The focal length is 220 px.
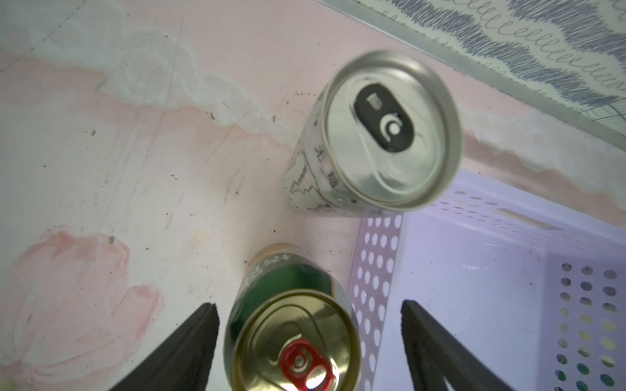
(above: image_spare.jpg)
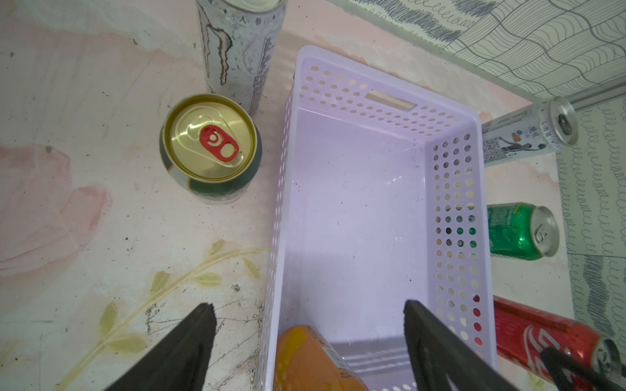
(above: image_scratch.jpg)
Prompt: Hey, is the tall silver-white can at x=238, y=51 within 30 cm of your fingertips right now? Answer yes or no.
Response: Yes.

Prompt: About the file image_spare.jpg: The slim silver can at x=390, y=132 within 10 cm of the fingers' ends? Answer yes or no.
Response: Yes.

